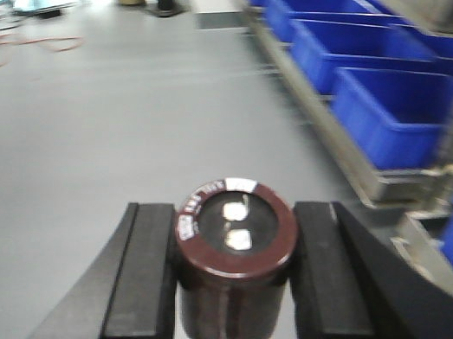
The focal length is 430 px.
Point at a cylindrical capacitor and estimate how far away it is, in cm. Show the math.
Position in the image: (236, 239)
Edge pixels: (183, 258), (289, 258)
Span in pixels = 289 − 183 = 106 px
True span ≈ 2.6 cm
Distance from the camera = focal length × true span ÷ span in pixels = 430 × 2.6 ÷ 106 = 10.5 cm
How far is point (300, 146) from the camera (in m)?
1.911
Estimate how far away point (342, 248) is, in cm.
10.4
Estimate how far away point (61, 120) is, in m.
2.004
